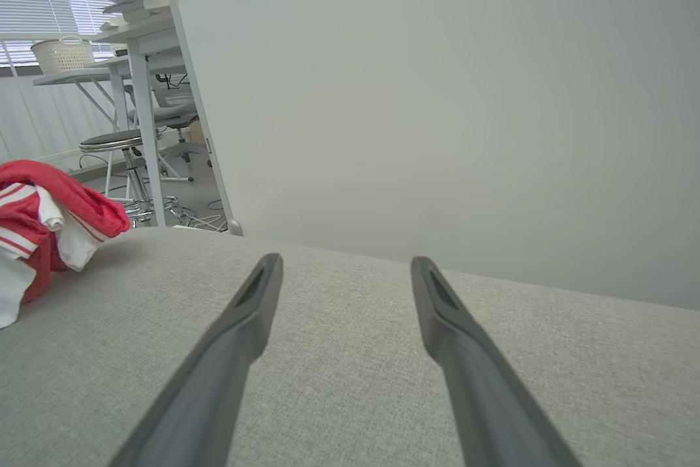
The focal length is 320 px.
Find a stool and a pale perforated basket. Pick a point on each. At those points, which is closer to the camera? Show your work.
Stool: at (117, 141), depth ≈ 121.8 cm
Pale perforated basket: at (63, 56), depth ≈ 162.8 cm
Depths: 121.8 < 162.8
Closer to the camera: stool
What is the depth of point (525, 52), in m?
0.382
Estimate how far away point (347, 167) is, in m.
0.591
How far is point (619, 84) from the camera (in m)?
0.349
